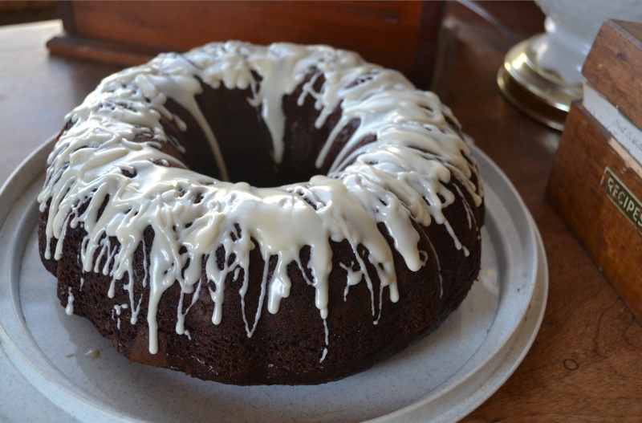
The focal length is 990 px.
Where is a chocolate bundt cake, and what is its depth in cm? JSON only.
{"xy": [262, 212], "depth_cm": 50.5}
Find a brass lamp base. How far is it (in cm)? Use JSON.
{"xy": [535, 87], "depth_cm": 79.0}
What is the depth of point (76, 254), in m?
0.531
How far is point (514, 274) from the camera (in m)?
0.592
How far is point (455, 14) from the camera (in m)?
0.948
